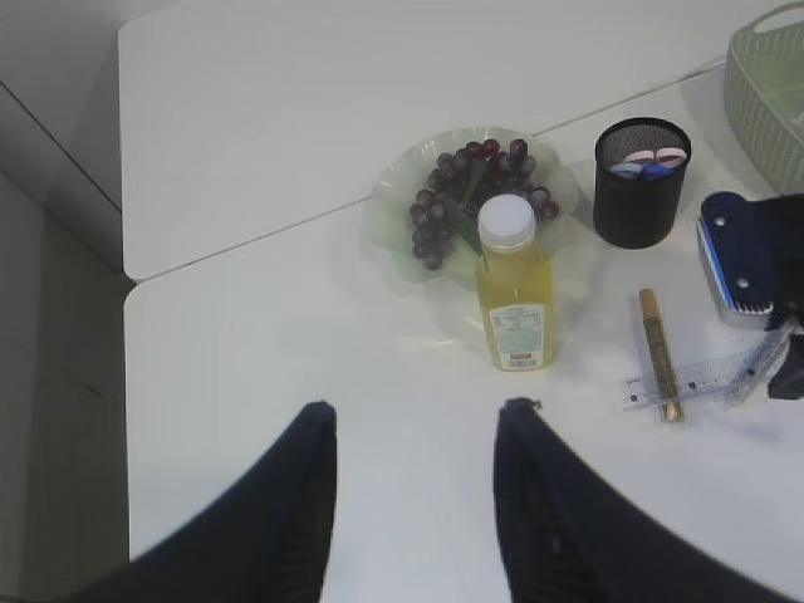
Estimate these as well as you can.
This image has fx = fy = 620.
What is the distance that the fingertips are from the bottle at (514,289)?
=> About 36.4 cm.
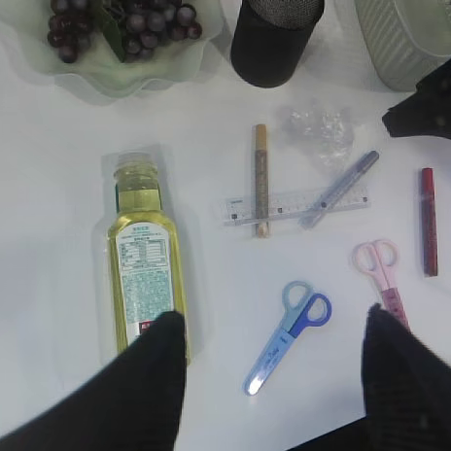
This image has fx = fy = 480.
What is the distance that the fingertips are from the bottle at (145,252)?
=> About 30.8 cm.
